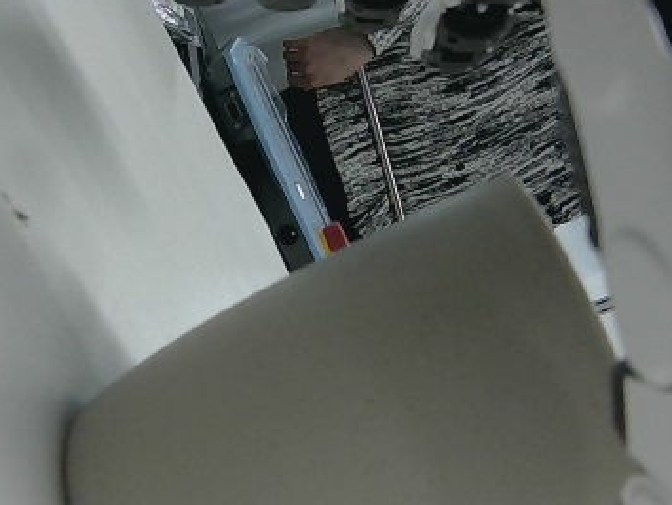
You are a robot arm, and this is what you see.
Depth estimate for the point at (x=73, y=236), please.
23.4 cm

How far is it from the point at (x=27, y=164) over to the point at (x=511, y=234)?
12.9 cm

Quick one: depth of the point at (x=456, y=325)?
15.1 cm

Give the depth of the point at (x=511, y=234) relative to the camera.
15.7 cm

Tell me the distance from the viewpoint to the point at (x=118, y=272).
25.9 cm

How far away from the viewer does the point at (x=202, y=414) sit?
16.6 cm

